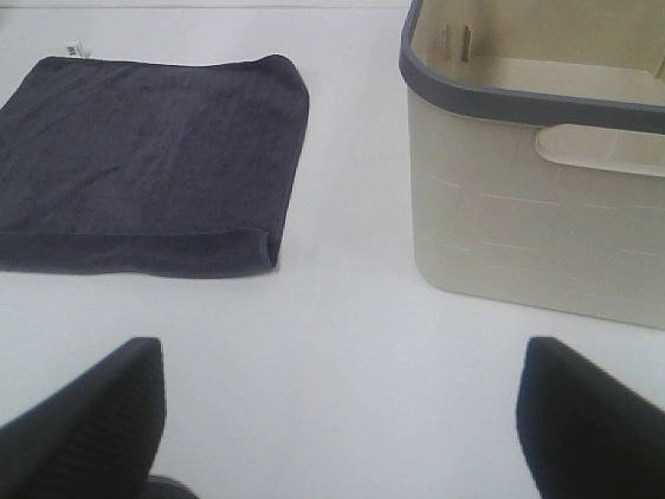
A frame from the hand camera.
- measured distance the spot at pixel x=646, y=24 to the spot at pixel x=426, y=266 (metres): 0.350
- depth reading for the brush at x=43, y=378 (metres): No brush in view
- the spot at pixel x=153, y=6 or the cream bin at x=554, y=224 farther away: spot at pixel x=153, y=6
- range to the spot at pixel x=58, y=481 (metres): 0.080
